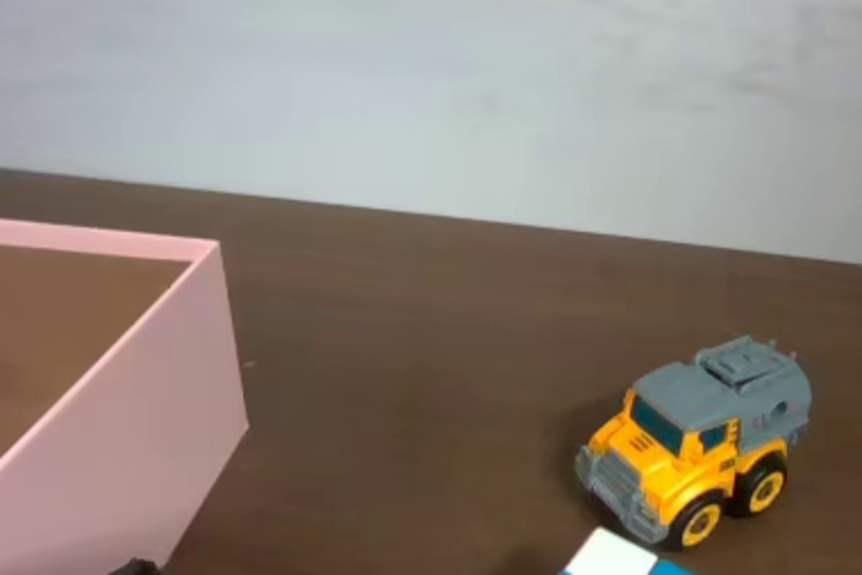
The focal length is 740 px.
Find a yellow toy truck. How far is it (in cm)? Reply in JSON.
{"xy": [683, 460], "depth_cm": 30.2}
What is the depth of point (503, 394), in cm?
41.6
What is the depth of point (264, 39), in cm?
56.9
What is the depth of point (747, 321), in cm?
51.1
